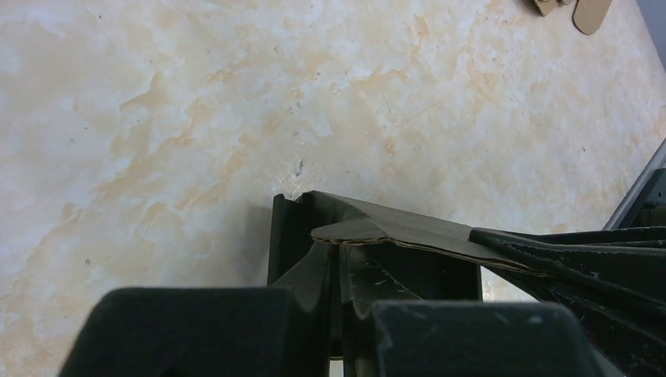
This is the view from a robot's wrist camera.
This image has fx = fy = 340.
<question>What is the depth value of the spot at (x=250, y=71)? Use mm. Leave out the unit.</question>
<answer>209</answer>
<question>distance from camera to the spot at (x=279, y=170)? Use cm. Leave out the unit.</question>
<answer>21.0</answer>
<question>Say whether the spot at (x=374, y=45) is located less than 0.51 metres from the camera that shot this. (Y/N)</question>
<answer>Y</answer>
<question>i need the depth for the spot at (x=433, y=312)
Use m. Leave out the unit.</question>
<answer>0.033</answer>
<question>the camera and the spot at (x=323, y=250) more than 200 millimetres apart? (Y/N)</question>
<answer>N</answer>
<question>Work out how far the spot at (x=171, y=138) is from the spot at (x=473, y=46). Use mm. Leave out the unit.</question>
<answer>269</answer>
